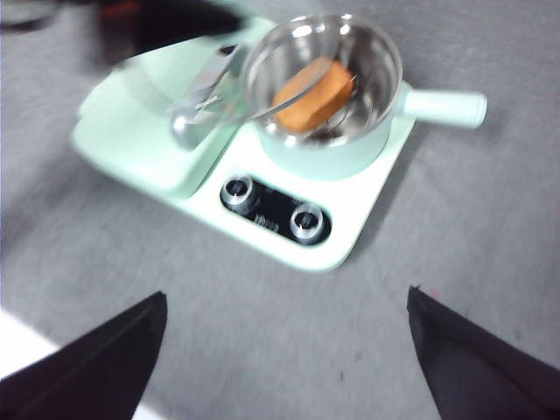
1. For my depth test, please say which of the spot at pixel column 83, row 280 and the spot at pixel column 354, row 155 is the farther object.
The spot at pixel column 83, row 280 is deeper.
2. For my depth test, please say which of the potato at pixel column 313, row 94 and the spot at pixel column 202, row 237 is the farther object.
The spot at pixel column 202, row 237 is deeper.
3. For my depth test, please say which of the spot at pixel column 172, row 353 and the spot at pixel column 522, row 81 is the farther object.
The spot at pixel column 522, row 81 is deeper.
